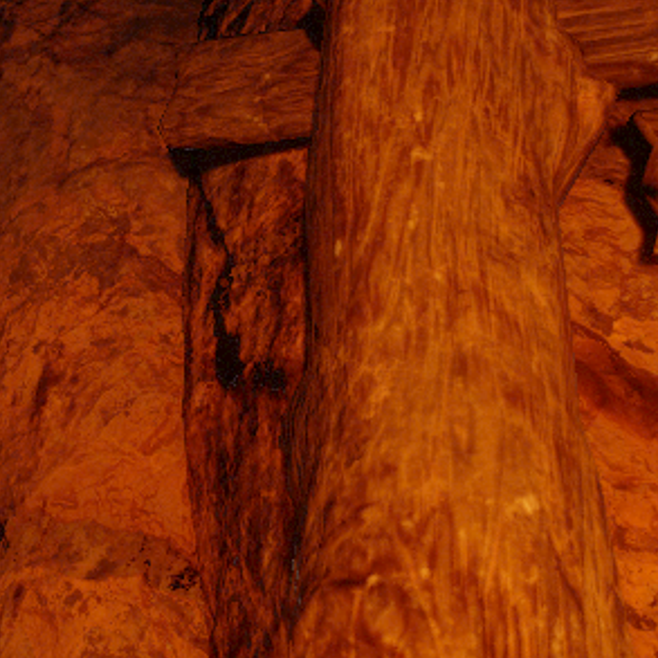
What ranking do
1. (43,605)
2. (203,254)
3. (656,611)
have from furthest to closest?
(203,254)
(43,605)
(656,611)

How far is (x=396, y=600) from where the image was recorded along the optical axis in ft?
2.18

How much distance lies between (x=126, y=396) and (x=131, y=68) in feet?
3.30

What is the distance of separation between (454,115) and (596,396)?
50 cm

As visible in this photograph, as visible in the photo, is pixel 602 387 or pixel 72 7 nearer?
pixel 602 387

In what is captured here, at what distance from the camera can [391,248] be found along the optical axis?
879 millimetres

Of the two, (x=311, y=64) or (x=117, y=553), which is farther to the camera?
(x=311, y=64)

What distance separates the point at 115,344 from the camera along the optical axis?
1.52m

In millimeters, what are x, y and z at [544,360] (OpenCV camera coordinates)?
(223, 32, 854)

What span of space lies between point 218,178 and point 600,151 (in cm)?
76

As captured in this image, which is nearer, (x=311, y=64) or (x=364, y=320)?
(x=364, y=320)

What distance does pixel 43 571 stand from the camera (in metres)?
1.32

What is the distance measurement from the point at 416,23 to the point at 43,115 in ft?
4.24

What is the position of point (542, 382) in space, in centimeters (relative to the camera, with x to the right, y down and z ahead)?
(22, 6, 84)

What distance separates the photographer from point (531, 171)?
3.18ft

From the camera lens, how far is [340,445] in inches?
31.7

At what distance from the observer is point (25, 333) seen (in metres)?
1.57

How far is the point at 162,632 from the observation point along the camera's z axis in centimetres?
127

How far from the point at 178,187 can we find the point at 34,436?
27.6 inches

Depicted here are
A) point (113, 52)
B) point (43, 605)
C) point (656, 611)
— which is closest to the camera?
point (656, 611)

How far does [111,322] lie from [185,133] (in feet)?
1.47

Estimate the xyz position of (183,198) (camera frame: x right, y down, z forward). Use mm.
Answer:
(-366, -324, 1732)

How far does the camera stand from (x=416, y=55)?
940 mm
